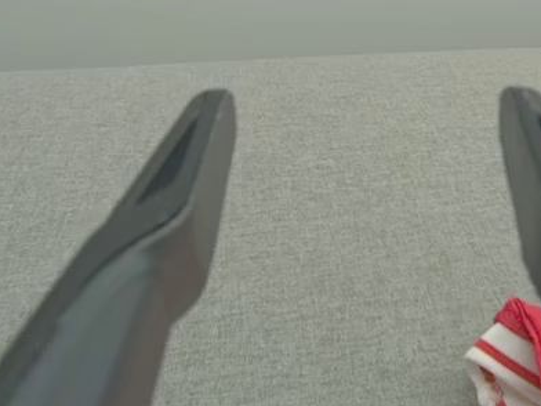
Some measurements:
pixel [349, 3] camera depth (centimetres): 68.0
pixel [240, 405] distance from viewpoint (centimetres): 25.7
pixel [240, 405] to pixel [284, 271] dist (centimetres): 6.3
closer: pixel [480, 138] or pixel [381, 223]: pixel [381, 223]
